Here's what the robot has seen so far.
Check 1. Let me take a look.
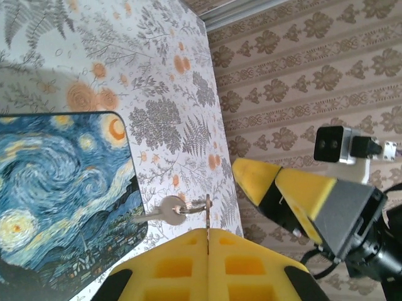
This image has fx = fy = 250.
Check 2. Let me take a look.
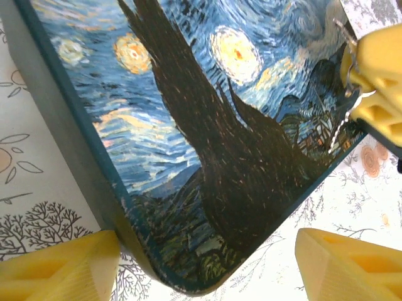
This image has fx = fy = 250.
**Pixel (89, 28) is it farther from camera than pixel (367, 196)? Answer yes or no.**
No

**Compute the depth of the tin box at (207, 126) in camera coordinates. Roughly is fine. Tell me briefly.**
About 8 cm.

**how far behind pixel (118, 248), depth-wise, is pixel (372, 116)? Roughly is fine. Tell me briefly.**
2 cm, approximately.

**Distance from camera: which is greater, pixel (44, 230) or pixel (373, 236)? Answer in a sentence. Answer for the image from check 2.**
Pixel (373, 236) lies farther out.

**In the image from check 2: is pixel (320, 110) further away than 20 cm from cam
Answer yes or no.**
No

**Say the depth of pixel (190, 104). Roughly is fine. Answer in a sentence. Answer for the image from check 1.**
I'd say 55 cm.

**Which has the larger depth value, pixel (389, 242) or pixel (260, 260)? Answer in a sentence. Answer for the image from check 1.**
It's pixel (389, 242).

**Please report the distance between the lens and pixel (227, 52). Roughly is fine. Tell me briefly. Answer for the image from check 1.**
Close to 75 cm.

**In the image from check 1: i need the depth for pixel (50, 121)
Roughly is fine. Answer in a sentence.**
It's about 17 cm away.

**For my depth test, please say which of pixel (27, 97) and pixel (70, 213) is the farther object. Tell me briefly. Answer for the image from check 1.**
Pixel (27, 97), by depth.

